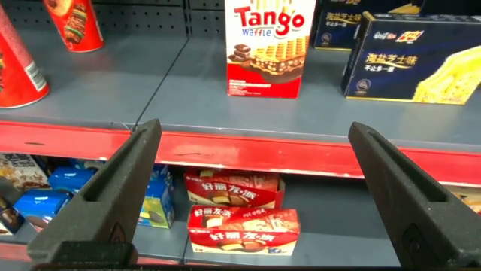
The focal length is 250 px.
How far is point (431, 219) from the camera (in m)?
0.071
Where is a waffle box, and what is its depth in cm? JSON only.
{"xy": [229, 229], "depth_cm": 52.8}
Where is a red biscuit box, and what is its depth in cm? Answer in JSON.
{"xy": [224, 187], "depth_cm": 62.6}
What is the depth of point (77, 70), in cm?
40.3
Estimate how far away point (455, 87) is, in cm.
32.8
